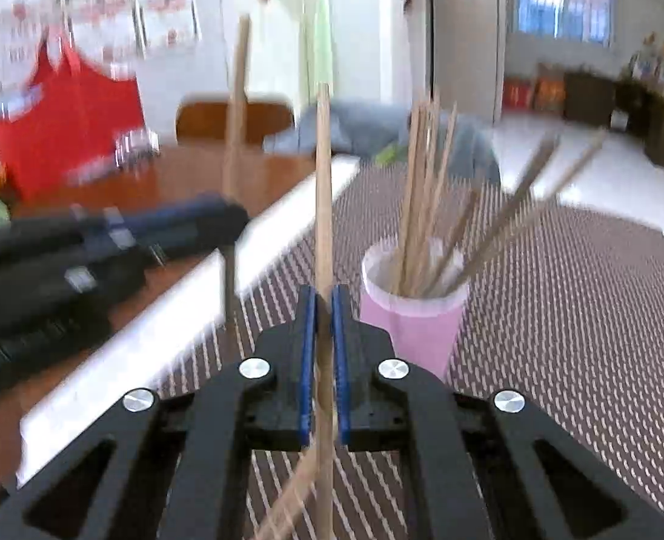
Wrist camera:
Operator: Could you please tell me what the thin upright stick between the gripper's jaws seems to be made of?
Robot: It seems to be made of wood.
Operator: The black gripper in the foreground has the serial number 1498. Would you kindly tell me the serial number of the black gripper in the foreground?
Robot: The serial number of the black gripper is 1498.
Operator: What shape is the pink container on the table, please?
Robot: Round and tapered, wider at the top.
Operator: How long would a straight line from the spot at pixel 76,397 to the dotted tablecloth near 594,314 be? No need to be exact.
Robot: 0.6 metres
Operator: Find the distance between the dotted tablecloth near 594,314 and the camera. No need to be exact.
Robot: 0.4 metres
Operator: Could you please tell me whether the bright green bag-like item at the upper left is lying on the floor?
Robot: The bag-like item at the upper left is actually red rather than green, and it appears to be on a table, not the floor.
